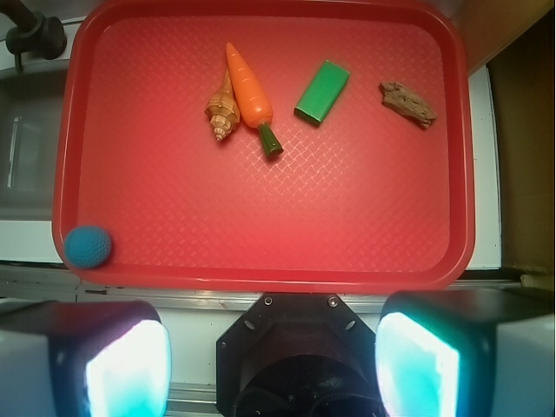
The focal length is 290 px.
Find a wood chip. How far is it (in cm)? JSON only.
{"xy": [408, 103], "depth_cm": 28.6}
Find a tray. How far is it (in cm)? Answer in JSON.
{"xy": [261, 235], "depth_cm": 28.4}
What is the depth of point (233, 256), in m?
0.283
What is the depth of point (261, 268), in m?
0.281
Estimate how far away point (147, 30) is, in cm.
30.1
